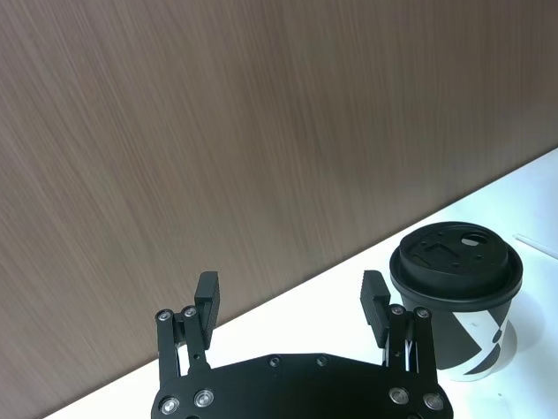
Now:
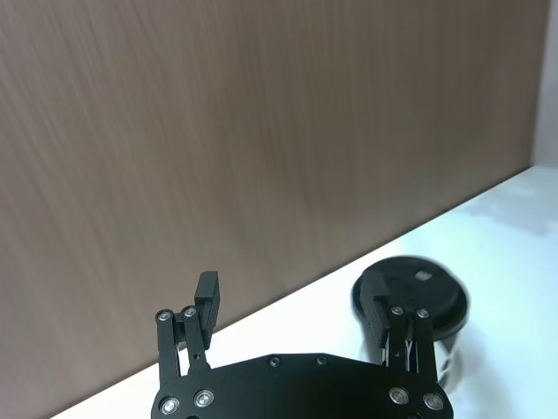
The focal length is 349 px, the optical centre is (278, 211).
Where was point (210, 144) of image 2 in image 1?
[239, 117]
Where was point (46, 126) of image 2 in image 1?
[80, 107]
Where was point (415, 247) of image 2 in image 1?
[461, 218]
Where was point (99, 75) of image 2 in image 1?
[126, 53]
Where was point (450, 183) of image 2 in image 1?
[500, 148]
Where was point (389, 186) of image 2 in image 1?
[431, 153]
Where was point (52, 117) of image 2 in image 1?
[85, 97]
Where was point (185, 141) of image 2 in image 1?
[214, 115]
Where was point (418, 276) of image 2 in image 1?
[464, 241]
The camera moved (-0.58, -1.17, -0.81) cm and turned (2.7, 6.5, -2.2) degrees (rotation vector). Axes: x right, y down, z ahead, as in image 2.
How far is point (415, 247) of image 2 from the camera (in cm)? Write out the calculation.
Match in image 1: (461, 218)
Lens distortion: small
Without the rotation = (461, 218) rotated by (-2.7, -6.5, 2.2) degrees = (413, 240)
Shift in y = 240 - 247 = -7 px, too small to triangulate
Depth ≈ 50.5 cm
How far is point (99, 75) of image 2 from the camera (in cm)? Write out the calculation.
Match in image 1: (126, 53)
Lens distortion: small
Without the rotation = (126, 53) rotated by (-2.7, -6.5, 2.2) degrees = (86, 57)
Shift in y = 57 - 75 = -18 px
Pixels from centre = 57 - 211 = -154 px
Depth = (focal length * move down - pixels from centre * move ahead) / shift = (349 * (-1.17) - (-154) * (-0.81)) / (-18) = (-408.33 - 124.74) / (-18) = -533.07 / (-18) = 29.6 cm
